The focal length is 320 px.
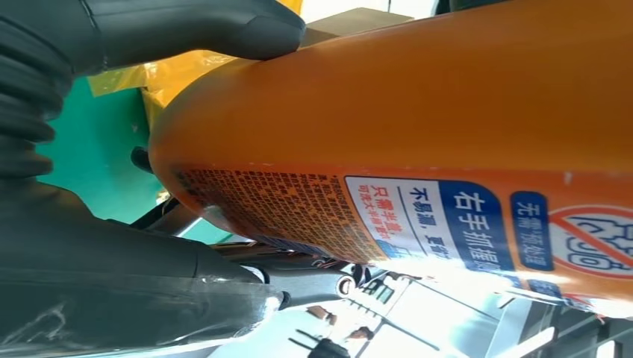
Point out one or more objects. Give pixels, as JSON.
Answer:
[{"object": "printed back label", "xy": [418, 216]}]

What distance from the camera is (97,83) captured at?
0.712 feet
